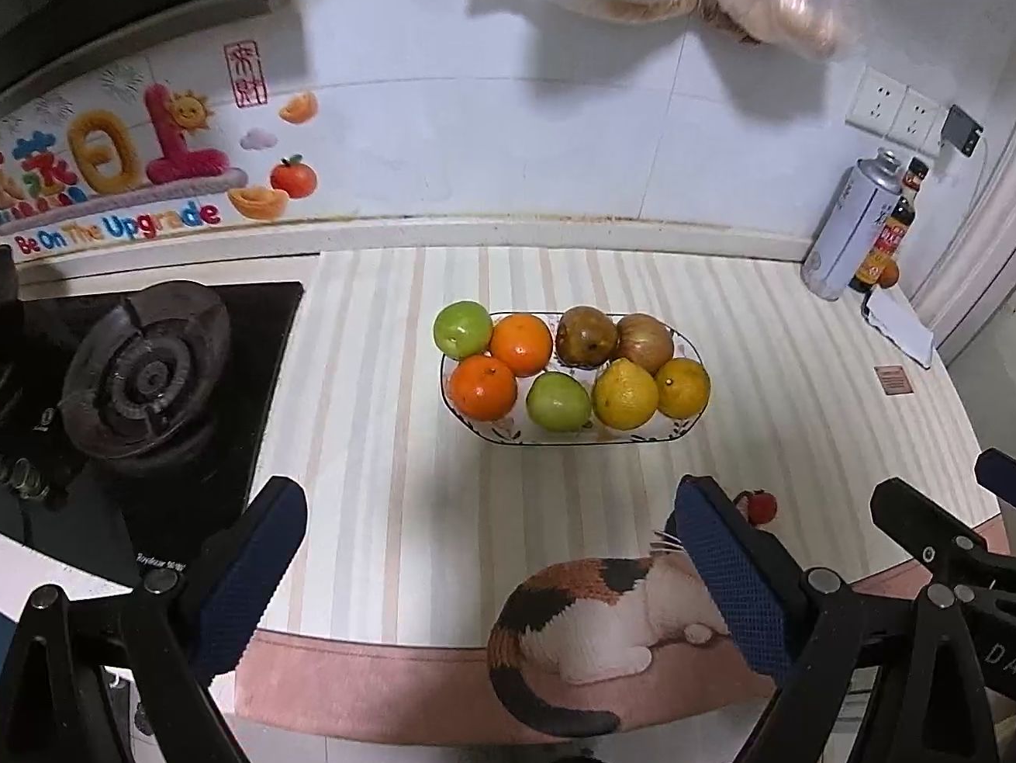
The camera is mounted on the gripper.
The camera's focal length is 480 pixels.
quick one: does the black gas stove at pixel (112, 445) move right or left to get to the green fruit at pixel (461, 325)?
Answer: Right.
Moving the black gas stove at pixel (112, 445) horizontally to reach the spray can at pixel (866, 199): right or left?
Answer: Right.
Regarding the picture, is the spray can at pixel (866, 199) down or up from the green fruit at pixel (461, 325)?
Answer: Up.
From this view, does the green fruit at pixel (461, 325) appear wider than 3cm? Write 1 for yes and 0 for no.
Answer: 1
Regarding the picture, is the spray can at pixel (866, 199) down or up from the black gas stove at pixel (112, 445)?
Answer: Up.
